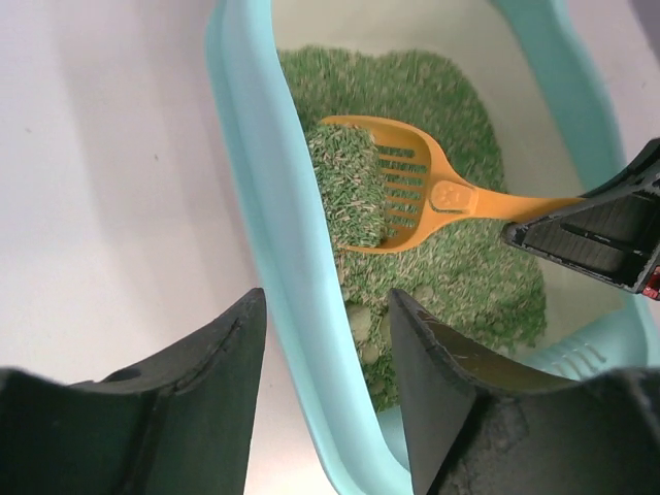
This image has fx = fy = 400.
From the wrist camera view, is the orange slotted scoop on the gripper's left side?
no
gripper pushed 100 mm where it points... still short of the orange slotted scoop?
yes
